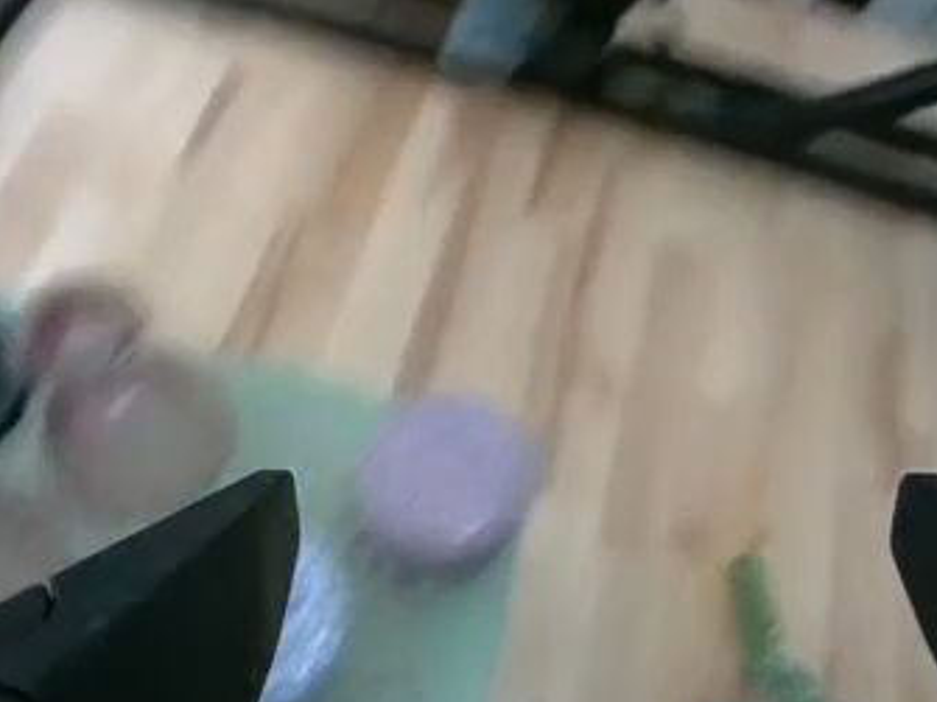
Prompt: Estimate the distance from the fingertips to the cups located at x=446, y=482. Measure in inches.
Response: 8.2

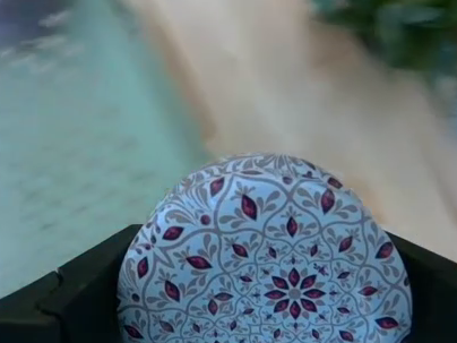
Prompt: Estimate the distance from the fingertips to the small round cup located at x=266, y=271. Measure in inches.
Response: 1.4

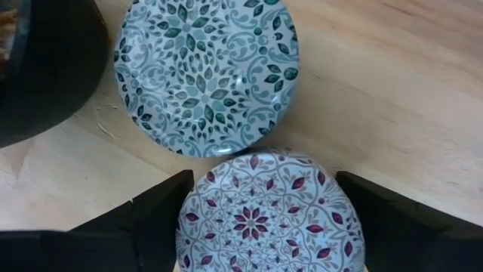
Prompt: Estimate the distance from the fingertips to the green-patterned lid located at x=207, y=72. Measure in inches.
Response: 2.2

